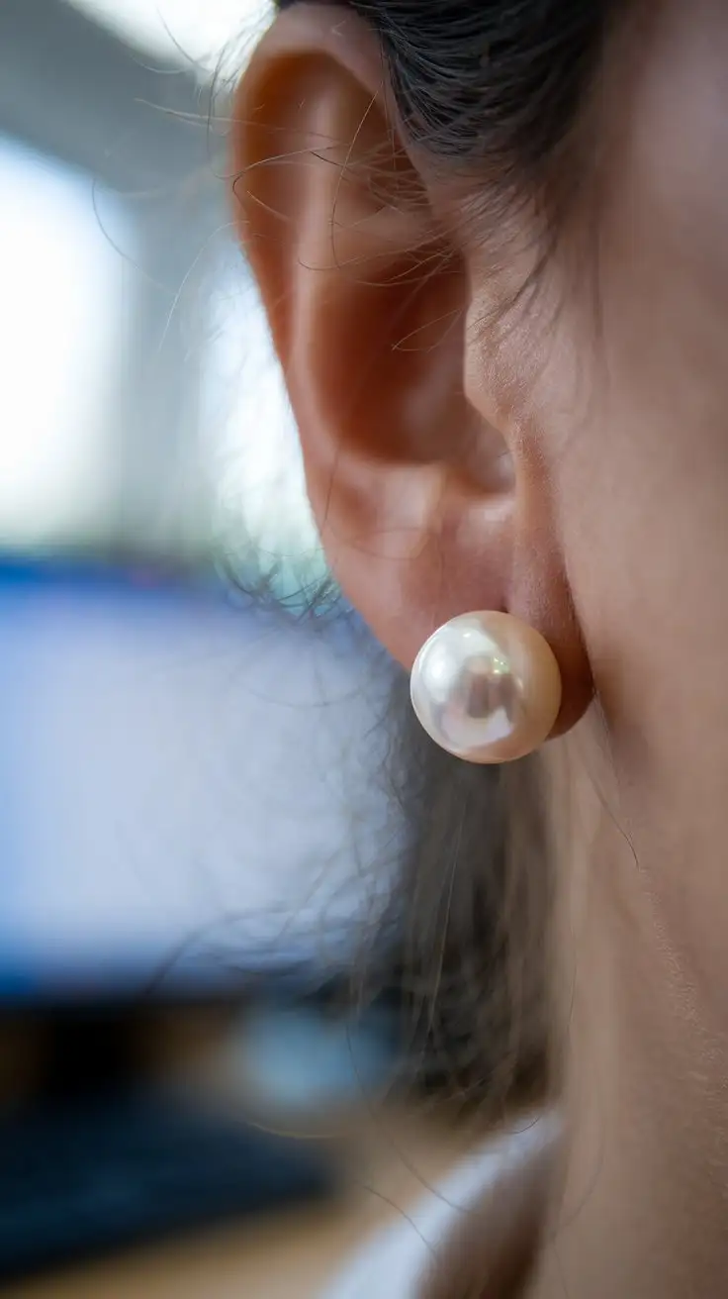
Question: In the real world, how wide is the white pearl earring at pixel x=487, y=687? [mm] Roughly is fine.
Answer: 12 mm.

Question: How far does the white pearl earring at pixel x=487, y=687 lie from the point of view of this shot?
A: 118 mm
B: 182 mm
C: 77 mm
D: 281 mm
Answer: A

